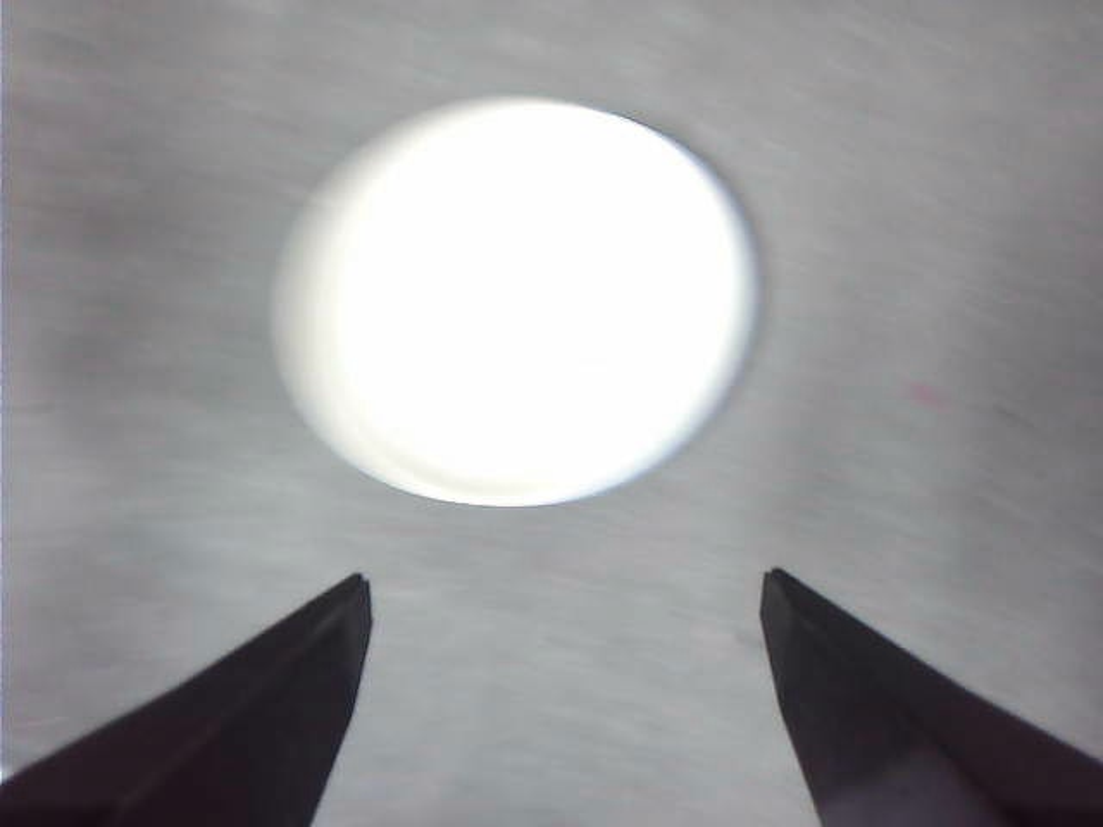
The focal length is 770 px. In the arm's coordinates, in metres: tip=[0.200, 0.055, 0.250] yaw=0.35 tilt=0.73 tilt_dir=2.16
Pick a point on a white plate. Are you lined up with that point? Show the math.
White plate: pixel (519, 302)
Where the gripper would land if lowered vertically: (673, 648)
Offset right in the picture ≈ -0.068 m
Offset up in the picture ≈ 0.163 m
Picture right, in the arm's axes = (cos(yaw), sin(yaw)) = (cos(0.35), sin(0.35)) = (0.939, 0.343)
Picture up, in the arm's axes = (-sin(yaw), cos(yaw)) = (-0.343, 0.939)
Move = offset right · picture right + offset up · picture up = -0.068 · (0.939, 0.343) + 0.163 · (-0.343, 0.939) = (-0.120, 0.130) m
Target = tip + move = (0.200, 0.055) + (-0.120, 0.130) = (0.080, 0.185) m
Distance to move = √((-0.120)² + 0.130²) = 0.177 m
Lined up (within 0.02 m)? 0.177 ≥ 0.02, so no
